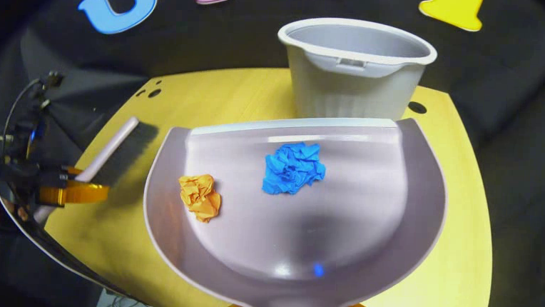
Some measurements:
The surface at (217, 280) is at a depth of 11cm.
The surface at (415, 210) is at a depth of 12cm.
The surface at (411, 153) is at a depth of 15cm.
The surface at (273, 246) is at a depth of 13cm.
